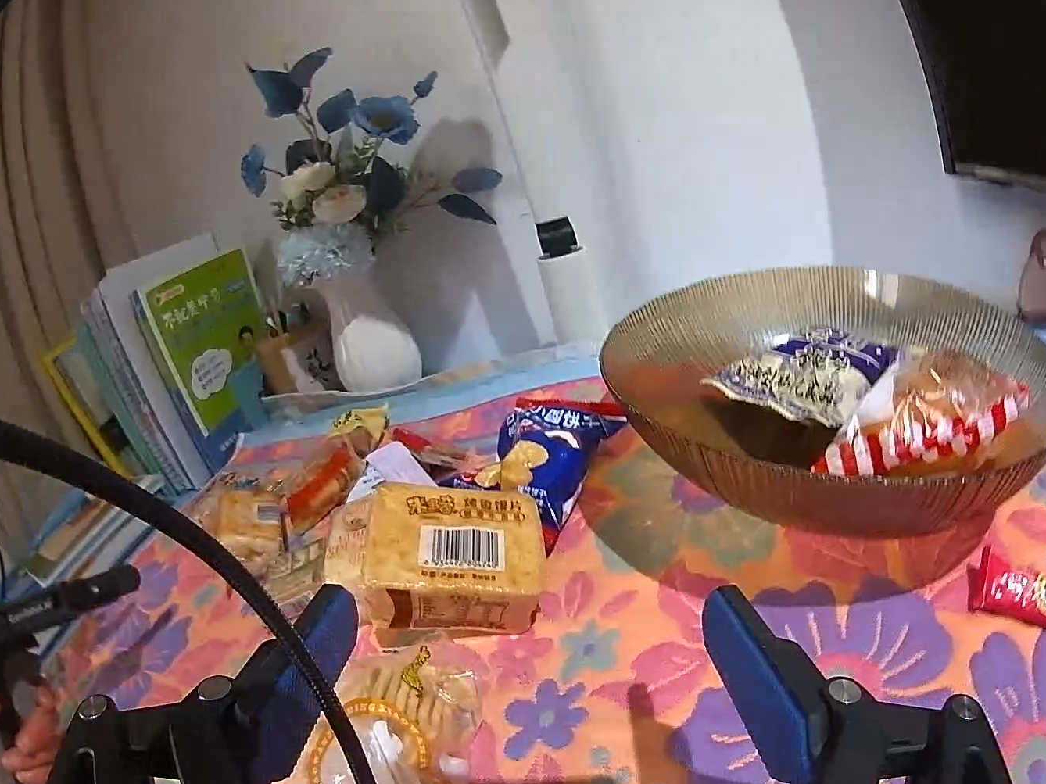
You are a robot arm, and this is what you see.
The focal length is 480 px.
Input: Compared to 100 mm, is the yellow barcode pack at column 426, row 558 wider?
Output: no
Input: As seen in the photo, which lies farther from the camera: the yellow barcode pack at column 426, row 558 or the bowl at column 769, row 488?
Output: yellow barcode pack
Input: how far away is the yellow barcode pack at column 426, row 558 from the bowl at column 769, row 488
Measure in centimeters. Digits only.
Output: 13.3
